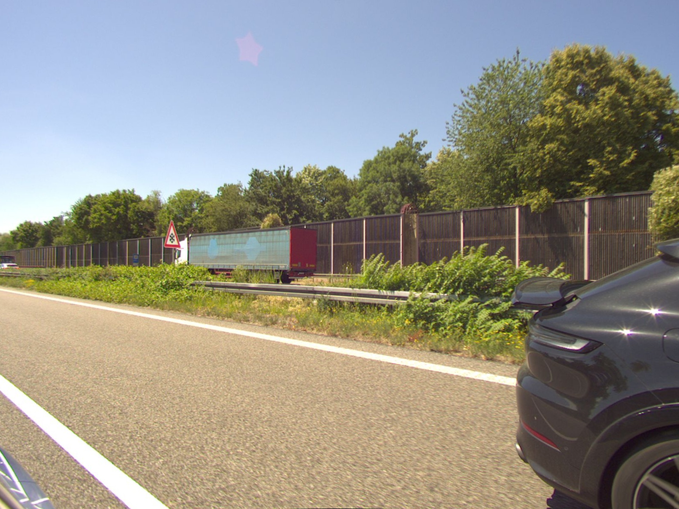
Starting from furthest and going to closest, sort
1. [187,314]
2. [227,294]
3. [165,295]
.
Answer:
1. [165,295]
2. [227,294]
3. [187,314]

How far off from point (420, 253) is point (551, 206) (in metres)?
10.1

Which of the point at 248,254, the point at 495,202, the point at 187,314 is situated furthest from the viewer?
the point at 248,254

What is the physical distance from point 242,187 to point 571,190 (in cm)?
3703

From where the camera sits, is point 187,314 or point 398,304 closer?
point 398,304

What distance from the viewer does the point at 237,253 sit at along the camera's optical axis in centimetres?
3332

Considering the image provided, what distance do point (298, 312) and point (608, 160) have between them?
21.9m

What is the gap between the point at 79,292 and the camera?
1733cm

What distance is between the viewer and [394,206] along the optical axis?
50.7 meters

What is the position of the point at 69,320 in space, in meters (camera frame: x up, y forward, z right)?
(-1.64, 10.89, -6.92)

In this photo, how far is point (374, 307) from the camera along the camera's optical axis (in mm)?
9428

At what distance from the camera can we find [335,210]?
7402 centimetres

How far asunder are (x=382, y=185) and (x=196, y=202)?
1056 inches

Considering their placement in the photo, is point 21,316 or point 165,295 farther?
point 165,295

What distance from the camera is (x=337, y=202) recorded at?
64617mm

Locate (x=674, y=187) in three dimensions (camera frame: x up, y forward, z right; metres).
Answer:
(3.23, 20.98, 16.68)

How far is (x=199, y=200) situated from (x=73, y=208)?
30790 millimetres

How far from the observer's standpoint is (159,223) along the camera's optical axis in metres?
59.7

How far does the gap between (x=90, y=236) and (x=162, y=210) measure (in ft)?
94.6

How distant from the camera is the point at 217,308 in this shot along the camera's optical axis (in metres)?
12.1

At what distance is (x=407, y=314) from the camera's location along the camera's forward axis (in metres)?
8.68

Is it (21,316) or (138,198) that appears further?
(138,198)

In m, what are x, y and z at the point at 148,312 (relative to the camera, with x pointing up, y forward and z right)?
(-1.65, 12.43, -5.61)
